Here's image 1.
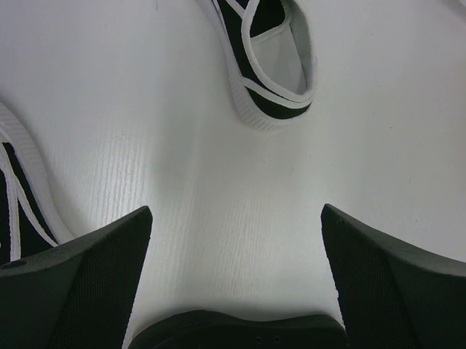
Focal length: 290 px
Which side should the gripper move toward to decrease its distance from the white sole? left
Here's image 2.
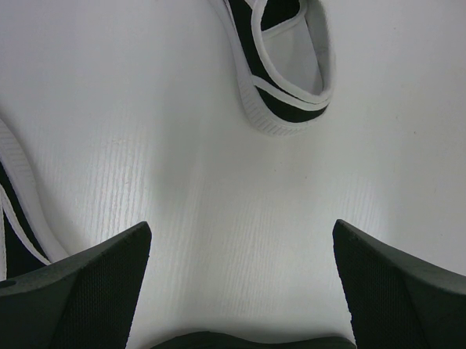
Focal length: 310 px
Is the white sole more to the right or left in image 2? left
